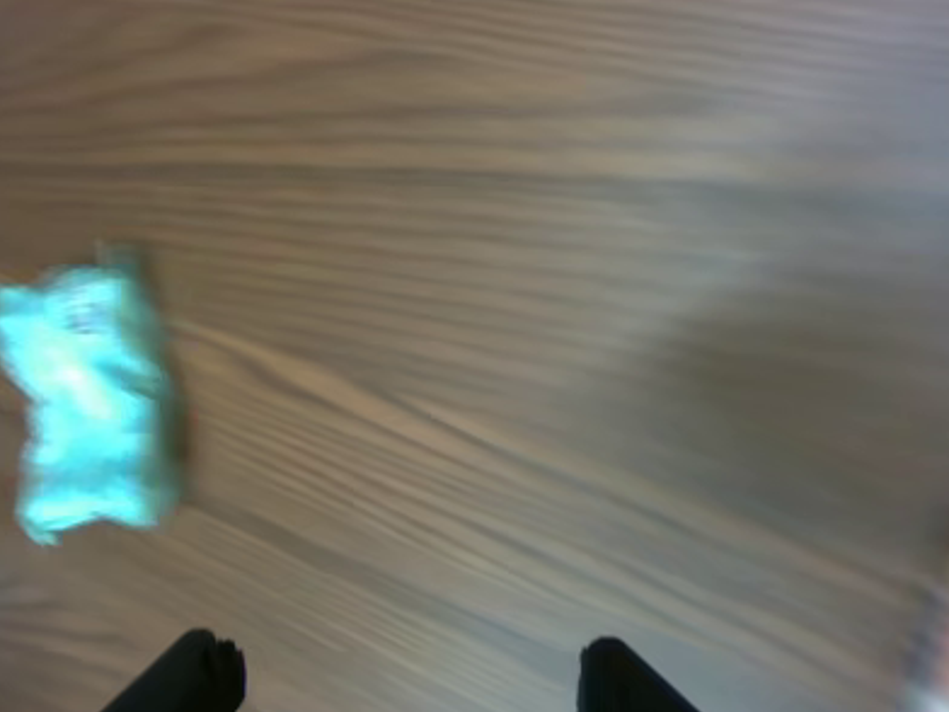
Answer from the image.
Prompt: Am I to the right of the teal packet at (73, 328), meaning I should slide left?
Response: Yes

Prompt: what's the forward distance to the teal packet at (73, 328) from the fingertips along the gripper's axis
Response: 23.0 centimetres more.

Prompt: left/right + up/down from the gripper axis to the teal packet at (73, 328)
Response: Go 14.5 centimetres left and 4.0 centimetres down.

